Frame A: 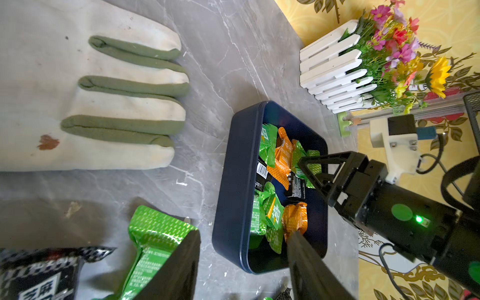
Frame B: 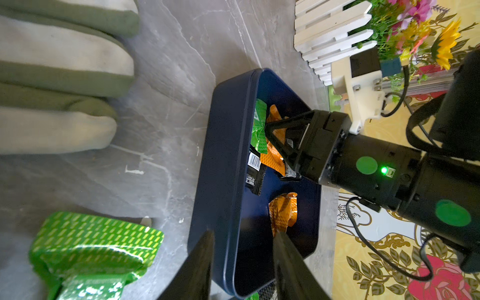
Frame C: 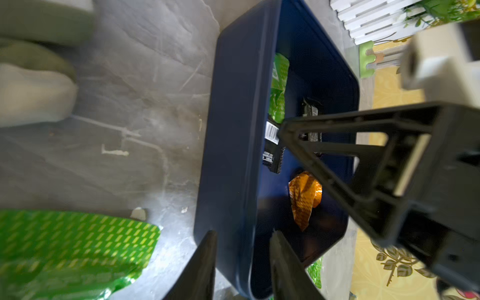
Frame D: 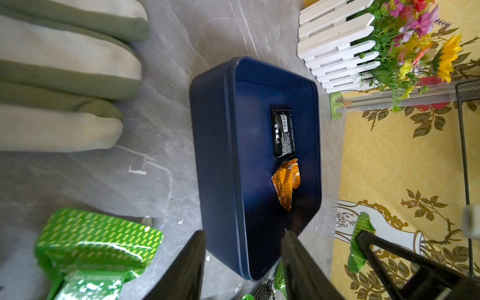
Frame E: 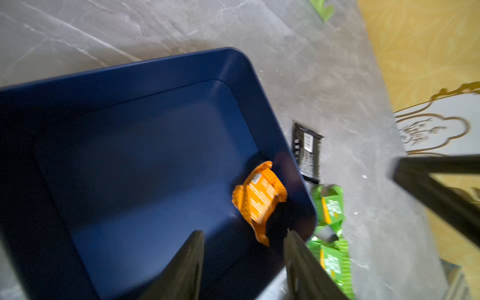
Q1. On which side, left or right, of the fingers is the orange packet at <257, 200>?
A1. Right

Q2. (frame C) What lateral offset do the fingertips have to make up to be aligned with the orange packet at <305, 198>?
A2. 80 mm to the right

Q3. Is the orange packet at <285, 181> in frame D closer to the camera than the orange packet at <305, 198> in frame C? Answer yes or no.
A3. No

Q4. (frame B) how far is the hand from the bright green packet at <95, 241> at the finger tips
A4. Roughly 96 mm

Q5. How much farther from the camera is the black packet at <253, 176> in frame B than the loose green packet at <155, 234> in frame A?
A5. 52 mm

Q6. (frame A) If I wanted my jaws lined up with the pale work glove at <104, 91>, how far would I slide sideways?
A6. 117 mm to the left

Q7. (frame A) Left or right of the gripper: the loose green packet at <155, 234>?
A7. Left

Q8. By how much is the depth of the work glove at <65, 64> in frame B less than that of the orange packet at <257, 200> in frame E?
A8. 86 mm

